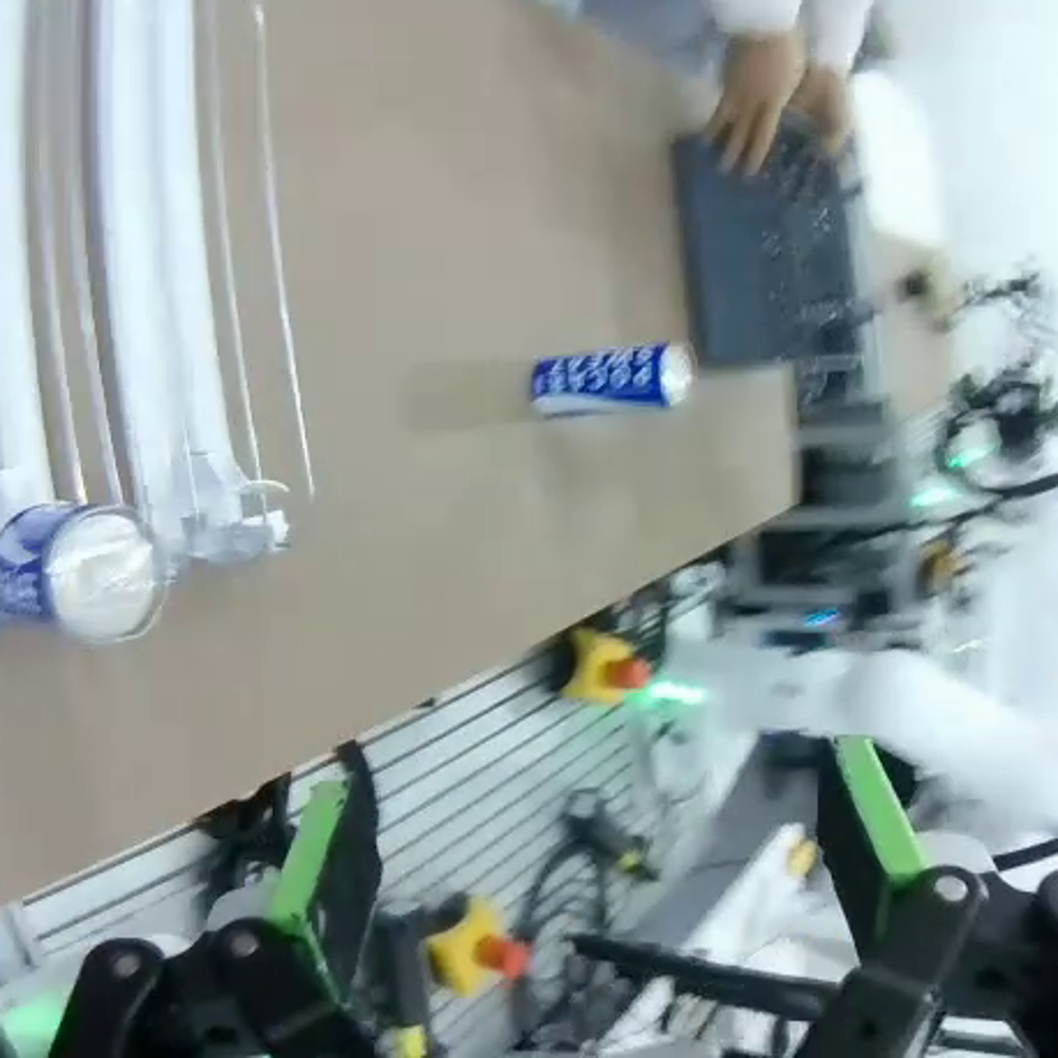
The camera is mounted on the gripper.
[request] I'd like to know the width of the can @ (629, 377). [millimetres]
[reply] I'd estimate 49 millimetres.
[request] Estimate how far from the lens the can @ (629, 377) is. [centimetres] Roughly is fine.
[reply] About 65 centimetres.
